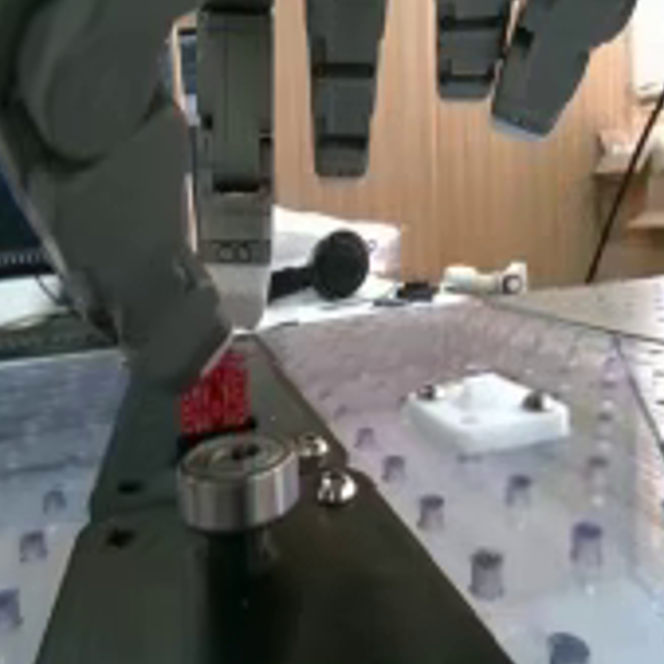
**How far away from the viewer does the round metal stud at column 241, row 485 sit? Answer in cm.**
9.6 cm.

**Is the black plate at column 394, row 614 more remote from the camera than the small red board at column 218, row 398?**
No.

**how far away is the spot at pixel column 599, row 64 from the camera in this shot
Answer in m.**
3.106 m.

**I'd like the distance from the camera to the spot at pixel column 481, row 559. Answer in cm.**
11.5 cm.

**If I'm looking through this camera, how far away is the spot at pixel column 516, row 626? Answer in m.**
0.099 m.

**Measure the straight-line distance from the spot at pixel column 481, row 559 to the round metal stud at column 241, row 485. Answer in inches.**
2.1 in.

